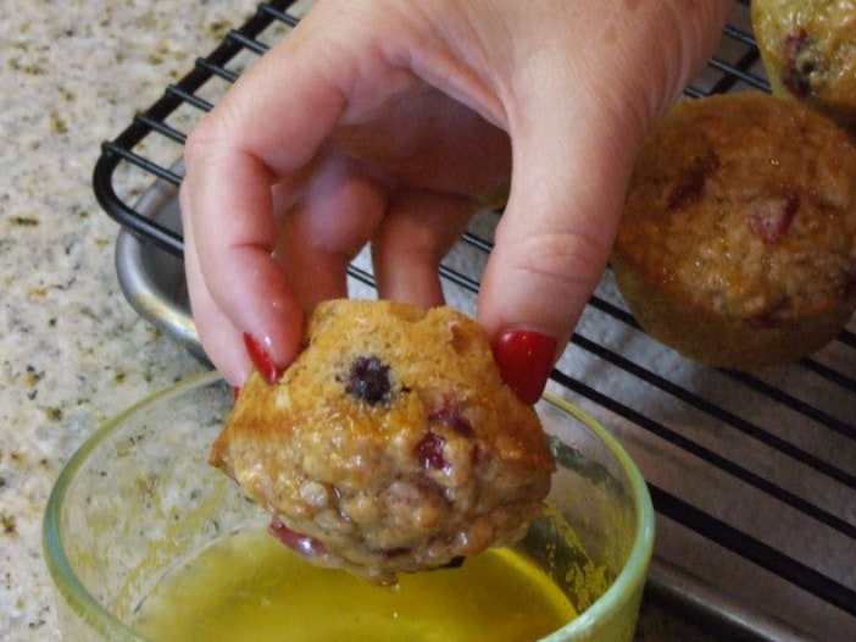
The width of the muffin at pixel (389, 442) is 6.6 cm.
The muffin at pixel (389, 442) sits 42.0 cm from the camera.
